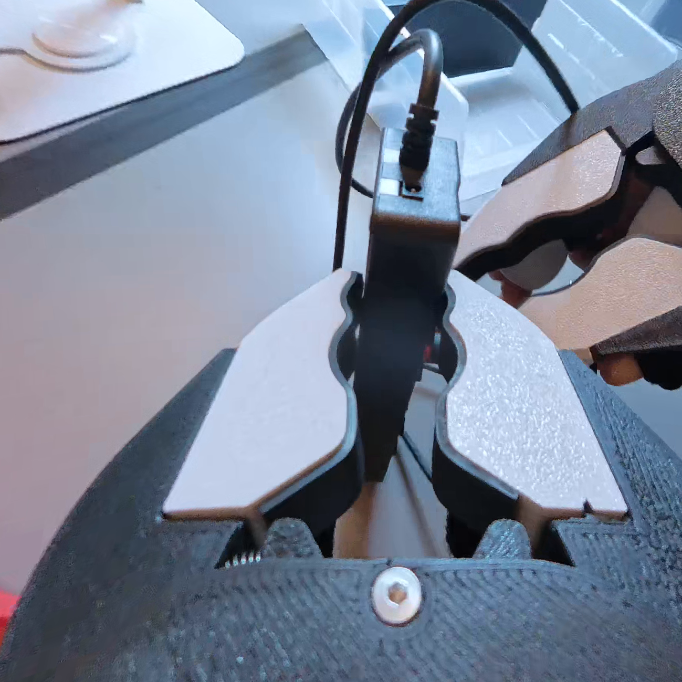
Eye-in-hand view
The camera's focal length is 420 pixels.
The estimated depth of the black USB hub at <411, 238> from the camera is 0.094 m.
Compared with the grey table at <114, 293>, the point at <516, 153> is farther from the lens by 0.075 m.
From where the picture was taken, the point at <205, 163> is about 0.334 m away.
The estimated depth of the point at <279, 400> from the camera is 0.085 m.
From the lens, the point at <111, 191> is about 0.317 m away.
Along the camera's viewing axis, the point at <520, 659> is 0.046 m out.
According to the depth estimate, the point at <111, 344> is 0.272 m from the camera.
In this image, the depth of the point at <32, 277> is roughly 0.287 m.
